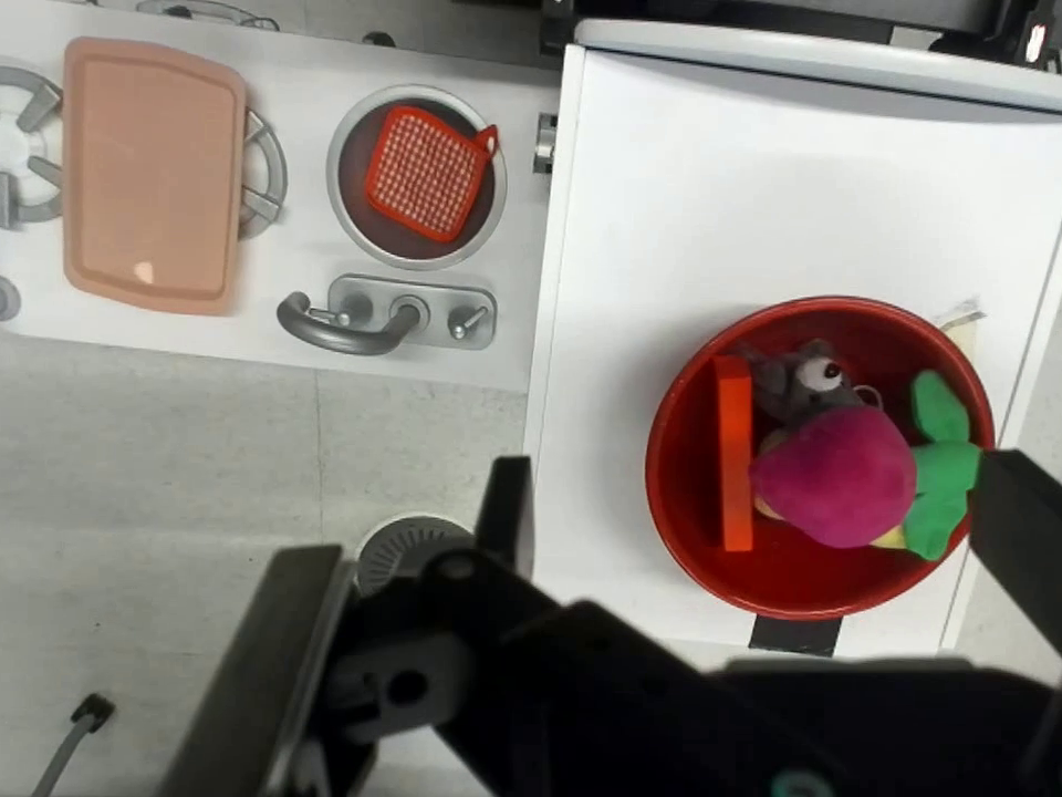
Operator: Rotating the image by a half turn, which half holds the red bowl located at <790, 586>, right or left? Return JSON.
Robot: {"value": "left"}
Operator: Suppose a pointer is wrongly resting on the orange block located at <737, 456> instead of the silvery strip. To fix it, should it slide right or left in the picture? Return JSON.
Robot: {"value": "left"}
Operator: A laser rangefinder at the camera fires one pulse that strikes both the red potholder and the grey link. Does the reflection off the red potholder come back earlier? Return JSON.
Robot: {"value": "no"}
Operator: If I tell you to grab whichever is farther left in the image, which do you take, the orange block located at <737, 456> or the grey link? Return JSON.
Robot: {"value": "the grey link"}
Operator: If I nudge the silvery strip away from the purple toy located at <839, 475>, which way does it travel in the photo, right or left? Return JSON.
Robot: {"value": "left"}
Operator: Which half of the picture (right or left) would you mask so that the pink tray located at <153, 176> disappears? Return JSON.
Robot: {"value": "left"}
